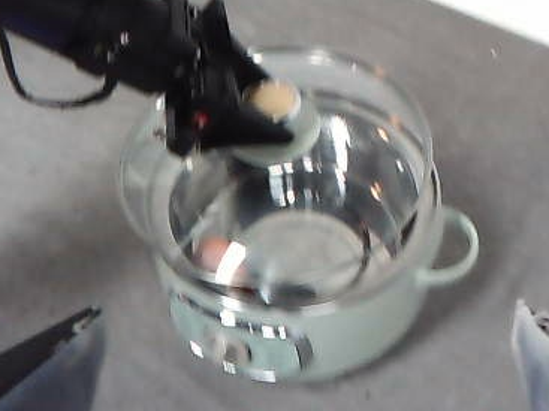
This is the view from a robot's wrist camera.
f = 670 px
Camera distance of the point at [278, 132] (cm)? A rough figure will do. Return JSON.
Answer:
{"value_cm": 53}
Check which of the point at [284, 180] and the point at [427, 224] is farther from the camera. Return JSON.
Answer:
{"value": "point at [284, 180]"}
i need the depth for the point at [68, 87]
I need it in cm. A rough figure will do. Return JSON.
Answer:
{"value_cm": 82}
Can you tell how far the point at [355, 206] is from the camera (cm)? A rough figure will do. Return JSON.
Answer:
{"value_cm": 63}
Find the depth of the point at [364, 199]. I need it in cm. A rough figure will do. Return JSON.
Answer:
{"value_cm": 62}
